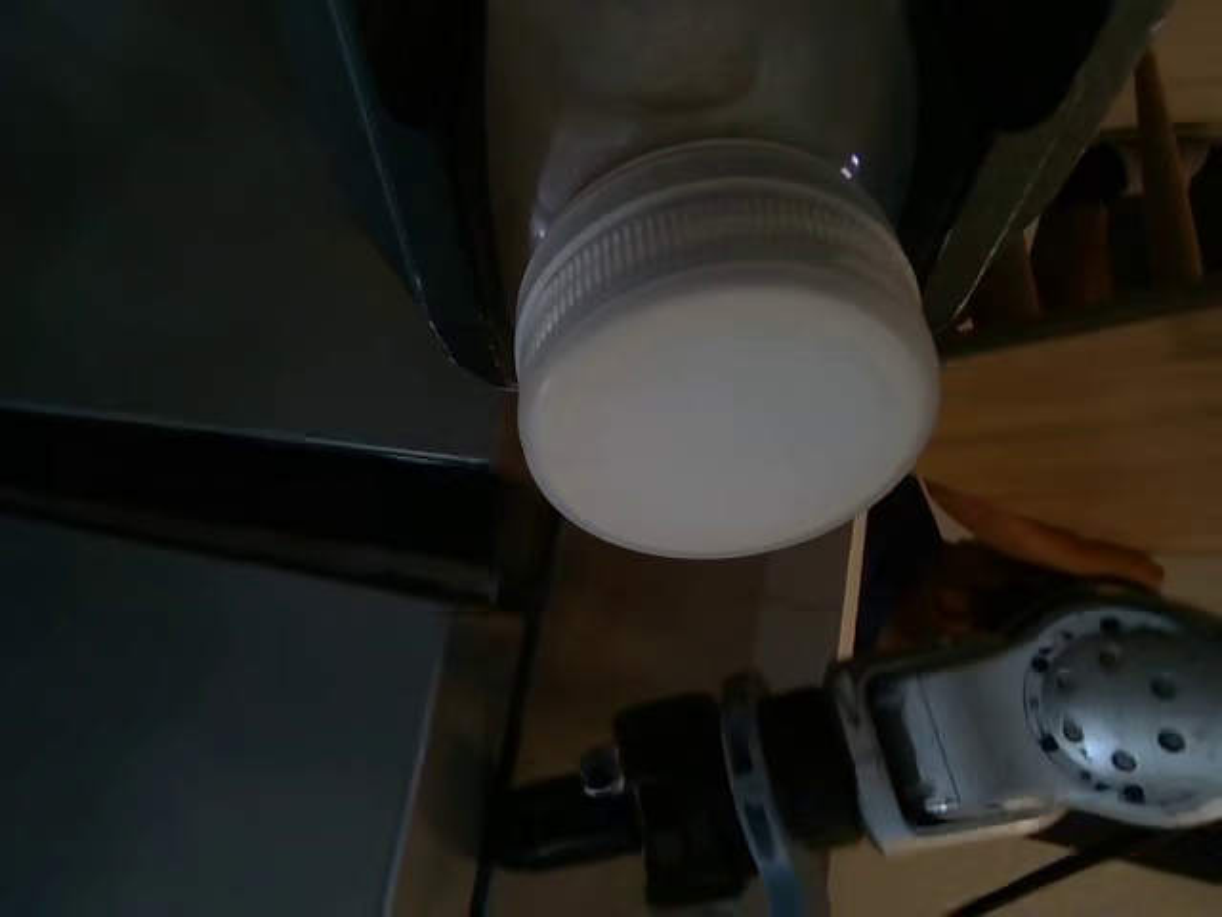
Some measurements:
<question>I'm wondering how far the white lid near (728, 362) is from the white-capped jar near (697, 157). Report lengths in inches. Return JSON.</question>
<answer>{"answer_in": 0.7}</answer>
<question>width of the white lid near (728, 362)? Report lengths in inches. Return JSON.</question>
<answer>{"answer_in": 1.4}</answer>
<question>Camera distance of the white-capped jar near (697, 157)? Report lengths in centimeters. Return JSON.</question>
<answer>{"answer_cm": 6.5}</answer>
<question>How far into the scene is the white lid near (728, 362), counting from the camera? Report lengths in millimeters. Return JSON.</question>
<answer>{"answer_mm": 62}</answer>
